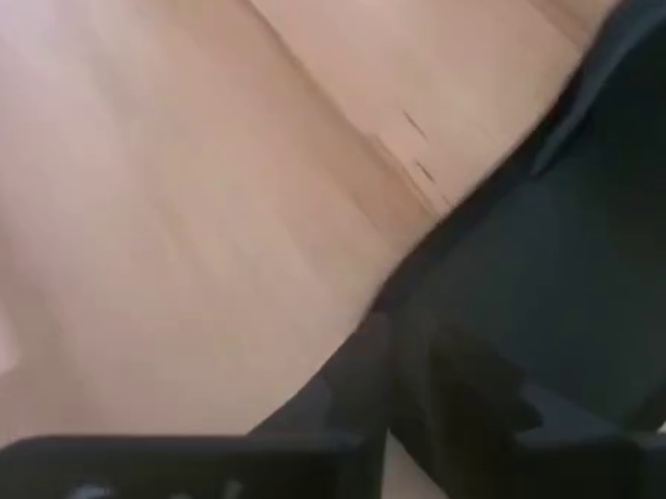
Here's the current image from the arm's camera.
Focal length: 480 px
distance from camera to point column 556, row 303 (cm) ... 15.8
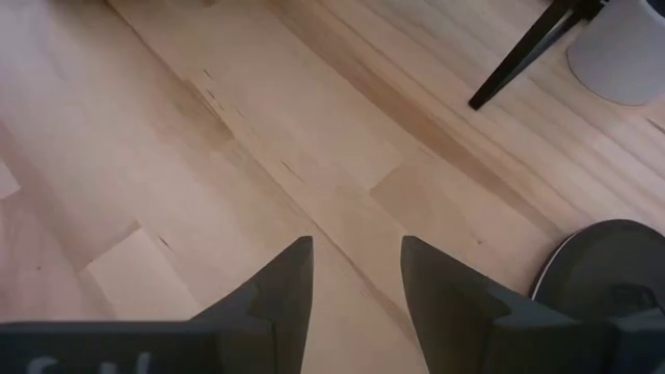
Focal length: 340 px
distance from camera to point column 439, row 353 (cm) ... 8.1
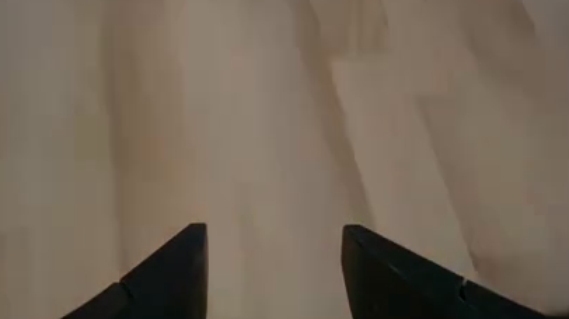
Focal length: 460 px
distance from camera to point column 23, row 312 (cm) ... 21.9
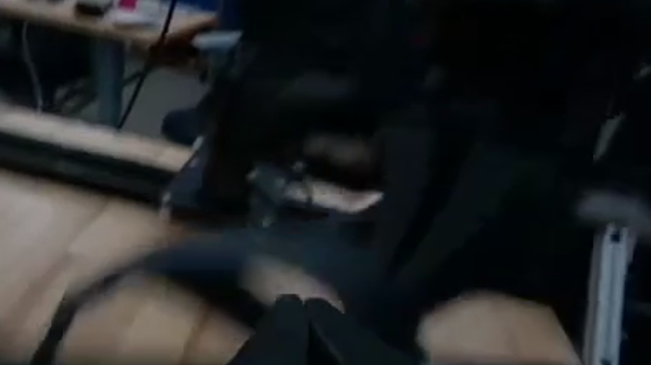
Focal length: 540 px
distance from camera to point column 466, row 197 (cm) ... 19.5
